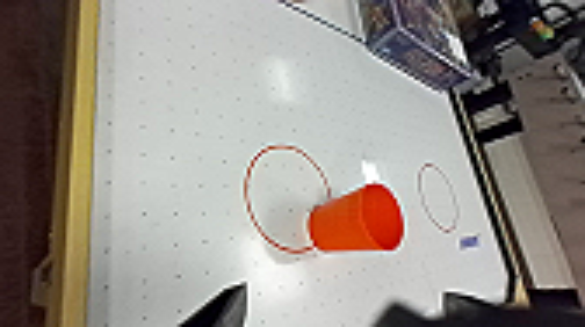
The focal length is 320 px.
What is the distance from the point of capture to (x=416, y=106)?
661 millimetres

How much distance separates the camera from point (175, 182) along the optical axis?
11.52 inches

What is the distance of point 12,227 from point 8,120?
296 millimetres

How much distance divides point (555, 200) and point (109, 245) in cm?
211.1

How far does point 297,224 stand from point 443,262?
1.047 feet

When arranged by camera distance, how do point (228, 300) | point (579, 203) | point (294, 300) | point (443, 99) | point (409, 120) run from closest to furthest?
point (228, 300), point (294, 300), point (409, 120), point (443, 99), point (579, 203)

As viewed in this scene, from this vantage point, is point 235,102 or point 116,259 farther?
point 235,102

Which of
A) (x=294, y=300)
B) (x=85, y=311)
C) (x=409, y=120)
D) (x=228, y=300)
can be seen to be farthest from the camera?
(x=409, y=120)

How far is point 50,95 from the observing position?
0.93 metres

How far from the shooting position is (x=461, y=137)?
756 millimetres

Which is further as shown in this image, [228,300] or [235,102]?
[235,102]

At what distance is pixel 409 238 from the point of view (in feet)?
1.63

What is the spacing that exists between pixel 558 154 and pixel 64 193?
2.19 metres

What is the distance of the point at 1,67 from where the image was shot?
886mm

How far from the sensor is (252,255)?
318 millimetres

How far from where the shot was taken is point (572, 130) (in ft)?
5.50

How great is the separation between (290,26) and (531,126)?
6.360ft

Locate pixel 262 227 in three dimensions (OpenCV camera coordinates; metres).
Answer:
(-0.031, 0.068, 0.335)

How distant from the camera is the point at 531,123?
184.0cm

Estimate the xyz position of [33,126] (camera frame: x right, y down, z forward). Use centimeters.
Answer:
(-72.8, -10.3, 88.5)

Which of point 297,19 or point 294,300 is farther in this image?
point 297,19

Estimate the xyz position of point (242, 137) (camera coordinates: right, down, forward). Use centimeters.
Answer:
(-5.7, -2.9, 35.6)

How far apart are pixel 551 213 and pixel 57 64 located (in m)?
2.29
